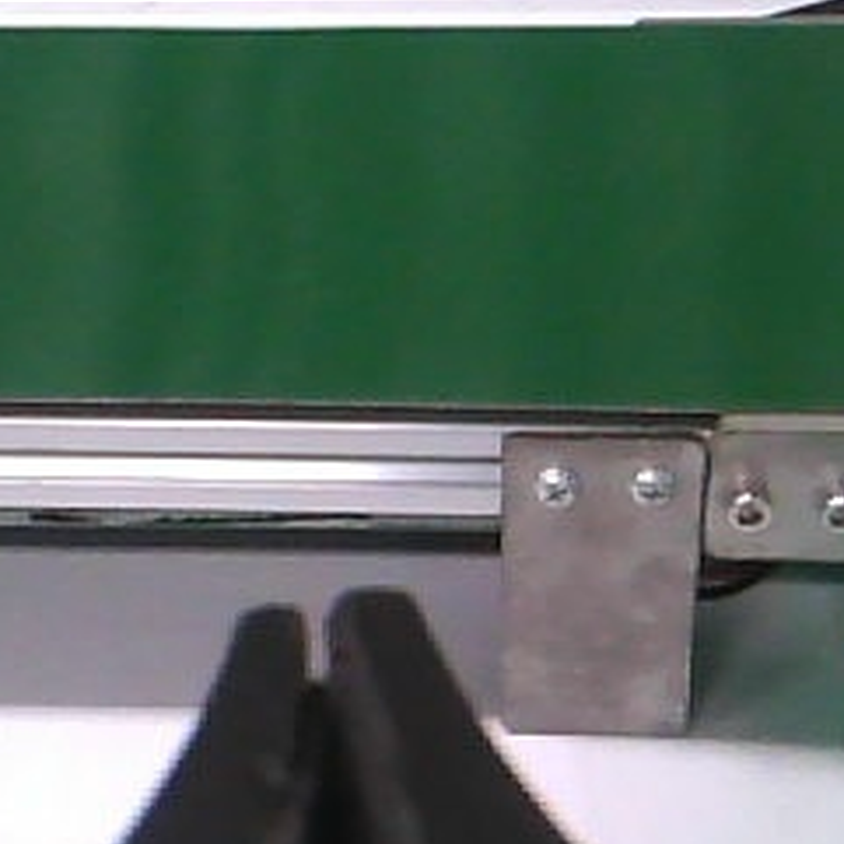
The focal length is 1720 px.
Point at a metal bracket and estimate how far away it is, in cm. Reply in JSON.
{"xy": [597, 506], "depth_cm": 29.4}
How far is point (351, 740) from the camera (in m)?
0.093
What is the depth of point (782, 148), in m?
0.364
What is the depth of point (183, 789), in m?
0.088
